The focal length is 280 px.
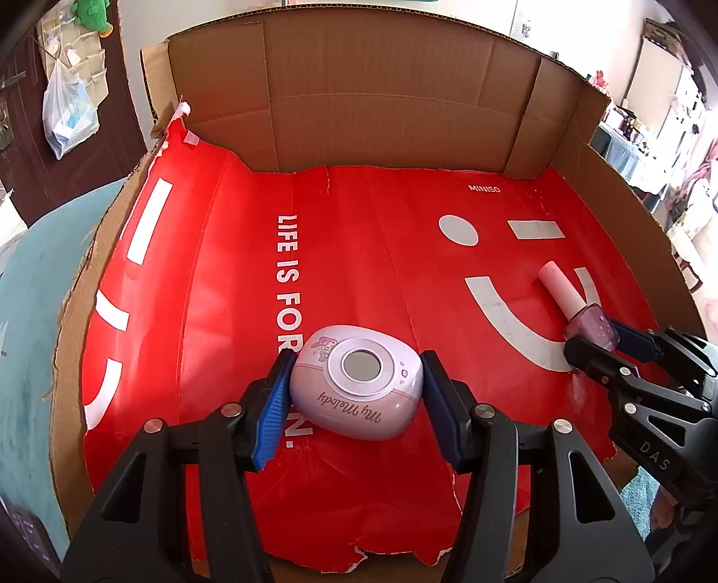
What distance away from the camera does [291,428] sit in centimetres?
10.9

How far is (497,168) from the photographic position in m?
0.231

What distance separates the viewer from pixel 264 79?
5.61 inches

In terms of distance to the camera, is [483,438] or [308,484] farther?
[308,484]

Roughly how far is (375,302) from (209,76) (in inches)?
7.44

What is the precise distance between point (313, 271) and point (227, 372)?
7.4 centimetres

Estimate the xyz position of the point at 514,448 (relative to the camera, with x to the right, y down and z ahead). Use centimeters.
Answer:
(4.4, 4.5, 5.8)

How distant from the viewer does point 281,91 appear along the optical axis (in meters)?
0.153

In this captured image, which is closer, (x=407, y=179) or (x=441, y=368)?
(x=441, y=368)

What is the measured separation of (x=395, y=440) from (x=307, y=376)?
0.166 feet

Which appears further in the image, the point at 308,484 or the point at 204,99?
the point at 204,99

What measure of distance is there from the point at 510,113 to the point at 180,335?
0.288 meters

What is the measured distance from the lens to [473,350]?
5.30 inches

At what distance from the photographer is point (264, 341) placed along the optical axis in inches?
5.18

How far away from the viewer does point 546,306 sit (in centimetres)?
15.6

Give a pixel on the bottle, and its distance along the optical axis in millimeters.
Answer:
(584, 321), 129 millimeters

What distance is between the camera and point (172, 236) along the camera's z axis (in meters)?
0.129

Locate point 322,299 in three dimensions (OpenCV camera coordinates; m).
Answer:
(-0.018, 0.007, 0.148)
